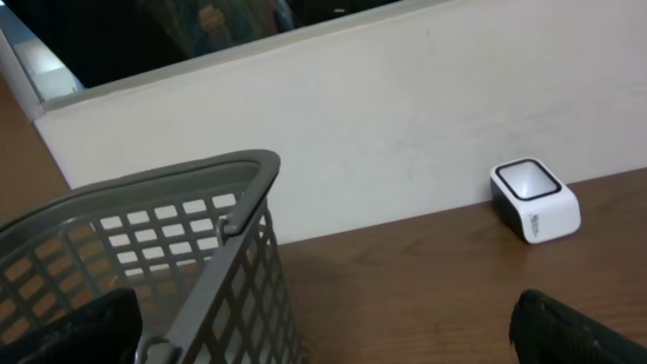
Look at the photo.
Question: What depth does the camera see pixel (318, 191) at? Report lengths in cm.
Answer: about 69.1 cm

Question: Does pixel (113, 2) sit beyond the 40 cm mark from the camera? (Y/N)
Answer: Y

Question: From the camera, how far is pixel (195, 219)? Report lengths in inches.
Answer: about 15.9 in

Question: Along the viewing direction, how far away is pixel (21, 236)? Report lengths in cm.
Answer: about 37.6 cm

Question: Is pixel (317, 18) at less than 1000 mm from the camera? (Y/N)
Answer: Y

